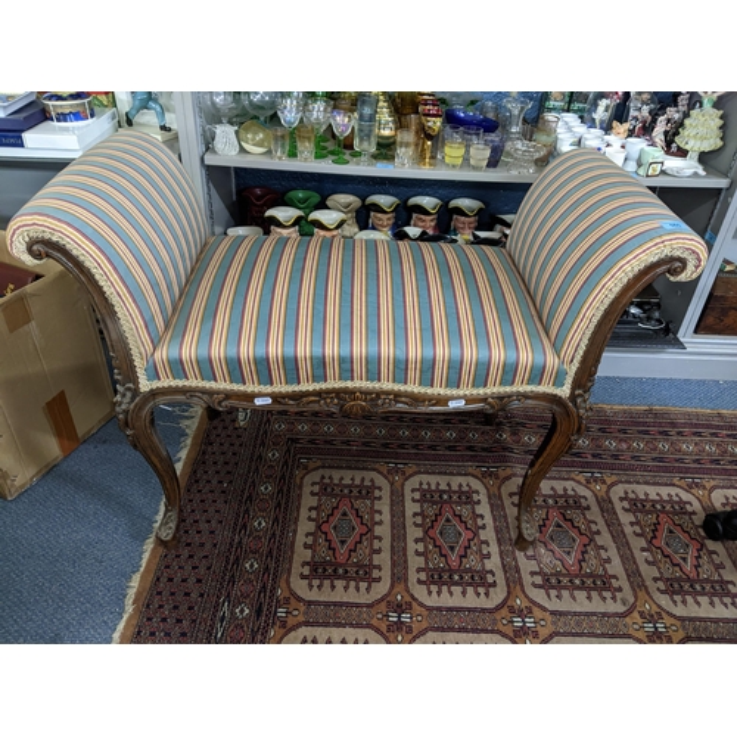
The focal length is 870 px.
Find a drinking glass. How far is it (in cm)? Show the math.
Position in the image: (291, 117)
Edge pixels: (289, 93), (292, 158)
Apparent span = √((292 − 289)² + (158 − 93)²) = 65 px
Physical span ≈ 15.7 cm
Distance = focal length × physical span ÷ apparent span = 870 × 15.7 ÷ 65 = 210.1 cm
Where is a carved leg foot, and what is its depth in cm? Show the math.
Position in the image: (541, 469)
Edge pixels: (515, 546), (568, 404)
Apparent span = √((568 − 515)² + (546 − 404)²) = 152 px
Physical span ≈ 30.3 cm
Distance = focal length × physical span ÷ apparent span = 870 × 30.3 ÷ 152 = 173.4 cm
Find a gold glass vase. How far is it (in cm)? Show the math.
Position in the image: (429, 127)
Edge pixels: (426, 168), (431, 93)
Apparent span = √((431 − 426)² + (168 − 93)²) = 75 px
Physical span ≈ 18.3 cm
Distance = focal length × physical span ÷ apparent span = 870 × 18.3 ÷ 75 = 212.3 cm
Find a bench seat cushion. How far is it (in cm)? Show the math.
Position in the image: (353, 319)
Edge pixels: (176, 316), (541, 325)
Apparent span = √((541 − 176)² + (325 − 316)²) = 365 px
Physical span ≈ 70.5 cm
Distance = focal length × physical span ÷ apparent span = 870 × 70.5 ÷ 365 = 168.0 cm
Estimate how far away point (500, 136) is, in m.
2.178
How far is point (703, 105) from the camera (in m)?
2.150
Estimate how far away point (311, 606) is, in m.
1.763
